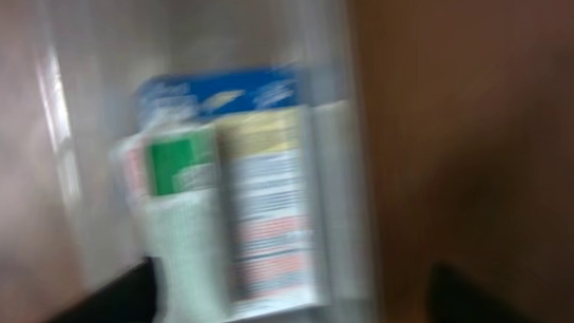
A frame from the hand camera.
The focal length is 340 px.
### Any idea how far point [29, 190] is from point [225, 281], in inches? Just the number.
6.3

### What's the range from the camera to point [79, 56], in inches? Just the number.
9.8

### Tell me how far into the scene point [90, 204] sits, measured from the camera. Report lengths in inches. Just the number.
10.1

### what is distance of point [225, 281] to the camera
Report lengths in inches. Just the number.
9.3

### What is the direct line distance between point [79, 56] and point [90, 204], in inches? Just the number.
4.3

